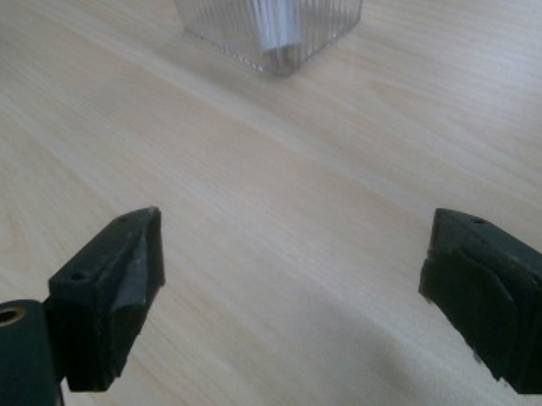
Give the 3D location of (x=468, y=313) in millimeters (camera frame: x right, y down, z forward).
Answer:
(43, 24, 82)

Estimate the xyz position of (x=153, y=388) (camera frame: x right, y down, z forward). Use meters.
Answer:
(-0.044, 0.069, 0.135)

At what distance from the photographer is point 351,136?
19.2 cm

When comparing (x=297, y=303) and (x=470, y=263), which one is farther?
(x=297, y=303)

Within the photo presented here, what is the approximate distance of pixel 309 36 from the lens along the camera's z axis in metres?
0.213

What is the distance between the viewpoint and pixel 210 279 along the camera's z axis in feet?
0.513

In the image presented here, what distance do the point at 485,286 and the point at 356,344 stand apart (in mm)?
71

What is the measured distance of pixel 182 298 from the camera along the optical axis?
153 millimetres

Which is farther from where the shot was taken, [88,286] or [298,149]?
[298,149]

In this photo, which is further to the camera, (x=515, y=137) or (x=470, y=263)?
(x=515, y=137)

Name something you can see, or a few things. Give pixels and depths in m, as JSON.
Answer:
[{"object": "cup", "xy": [275, 27], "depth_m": 0.195}]

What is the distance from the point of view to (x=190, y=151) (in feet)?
0.647

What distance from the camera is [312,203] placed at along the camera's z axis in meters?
0.173

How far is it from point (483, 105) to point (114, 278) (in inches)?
7.87

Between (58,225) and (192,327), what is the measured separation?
9.0 cm

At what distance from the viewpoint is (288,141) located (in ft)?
0.638

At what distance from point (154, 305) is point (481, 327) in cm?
12.0

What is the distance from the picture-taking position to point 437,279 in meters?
0.092
